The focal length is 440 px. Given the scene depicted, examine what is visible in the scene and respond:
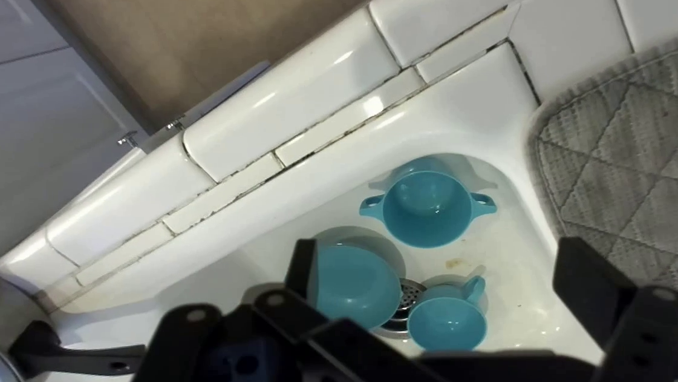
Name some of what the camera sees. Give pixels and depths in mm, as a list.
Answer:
- turquoise cups [447,323]: 577 mm
- quilted potholder [649,172]: 267 mm

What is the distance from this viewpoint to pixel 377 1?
10.26 inches

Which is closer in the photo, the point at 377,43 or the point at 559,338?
the point at 377,43

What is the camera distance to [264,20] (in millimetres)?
1182

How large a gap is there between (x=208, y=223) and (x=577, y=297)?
10.50 inches

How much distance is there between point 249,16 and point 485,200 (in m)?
0.940

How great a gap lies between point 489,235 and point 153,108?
1119 mm

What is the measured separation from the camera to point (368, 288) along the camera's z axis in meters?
0.585

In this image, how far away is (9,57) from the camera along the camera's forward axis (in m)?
0.989

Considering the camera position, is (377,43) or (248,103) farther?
(248,103)

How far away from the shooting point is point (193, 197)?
0.330 metres

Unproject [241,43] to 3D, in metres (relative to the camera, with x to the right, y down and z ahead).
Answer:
(-0.262, -0.397, 1.217)

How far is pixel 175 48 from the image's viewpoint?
1.251 metres

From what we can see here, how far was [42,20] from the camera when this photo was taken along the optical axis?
1.136m

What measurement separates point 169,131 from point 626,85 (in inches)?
20.34

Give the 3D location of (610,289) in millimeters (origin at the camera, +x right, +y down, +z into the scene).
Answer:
(77, 28, 123)

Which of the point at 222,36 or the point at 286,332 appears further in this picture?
the point at 222,36

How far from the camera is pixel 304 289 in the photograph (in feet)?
0.411
